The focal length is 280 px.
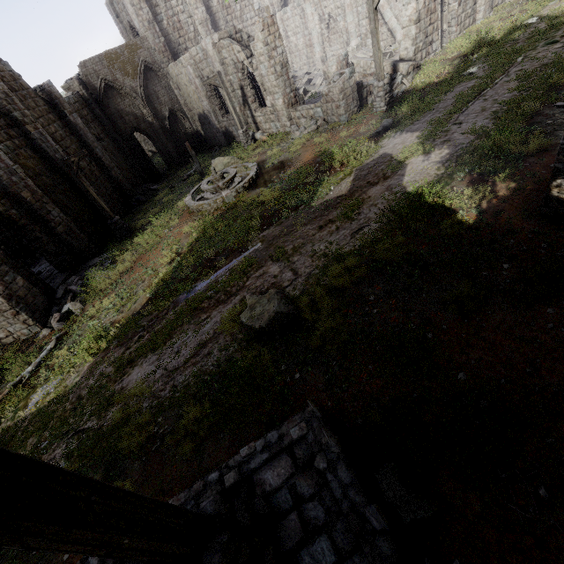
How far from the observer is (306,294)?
285 inches

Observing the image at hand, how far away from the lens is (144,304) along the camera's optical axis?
10.1m

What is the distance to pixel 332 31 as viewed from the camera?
27.5m

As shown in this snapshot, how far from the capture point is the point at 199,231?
12.4m

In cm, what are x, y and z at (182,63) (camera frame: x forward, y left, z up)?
(2341, 823, 1818)

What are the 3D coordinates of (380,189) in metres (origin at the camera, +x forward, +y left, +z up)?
(9.23, -3.22, 3.02)

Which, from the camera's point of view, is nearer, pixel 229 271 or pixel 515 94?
pixel 229 271

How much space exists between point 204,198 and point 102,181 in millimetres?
11463

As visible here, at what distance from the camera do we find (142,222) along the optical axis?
57.4 ft

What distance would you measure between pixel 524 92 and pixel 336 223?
8608 mm

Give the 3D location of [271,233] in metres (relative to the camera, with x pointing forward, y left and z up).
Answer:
(9.97, 0.36, 1.73)

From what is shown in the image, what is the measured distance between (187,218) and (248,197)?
3611 mm

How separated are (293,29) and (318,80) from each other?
414 inches

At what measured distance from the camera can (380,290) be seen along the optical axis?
648cm

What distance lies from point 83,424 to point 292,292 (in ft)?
20.3

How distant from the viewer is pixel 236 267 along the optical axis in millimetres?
9281

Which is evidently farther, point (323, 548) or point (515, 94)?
point (515, 94)

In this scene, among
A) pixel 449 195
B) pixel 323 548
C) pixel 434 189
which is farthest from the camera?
pixel 434 189

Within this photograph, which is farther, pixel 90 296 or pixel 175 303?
pixel 90 296

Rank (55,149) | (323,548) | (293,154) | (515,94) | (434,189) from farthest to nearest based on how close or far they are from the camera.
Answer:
(55,149) → (293,154) → (515,94) → (434,189) → (323,548)

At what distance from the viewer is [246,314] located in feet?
23.8

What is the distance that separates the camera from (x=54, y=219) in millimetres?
14445

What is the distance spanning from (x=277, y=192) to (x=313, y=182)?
1.66m
